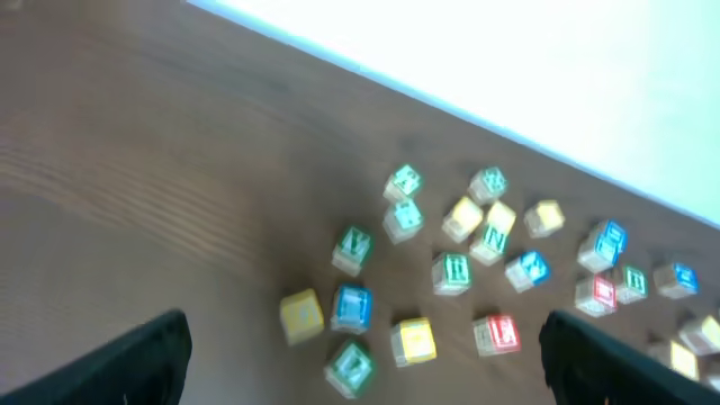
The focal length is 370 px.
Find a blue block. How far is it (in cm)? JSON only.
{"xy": [352, 306], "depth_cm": 33.1}
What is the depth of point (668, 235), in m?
0.538
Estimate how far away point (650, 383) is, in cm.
6.1
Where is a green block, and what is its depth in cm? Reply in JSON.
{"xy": [351, 362], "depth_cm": 30.8}
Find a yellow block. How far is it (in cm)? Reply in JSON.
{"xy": [300, 315], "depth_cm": 31.7}
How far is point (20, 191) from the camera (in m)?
0.336
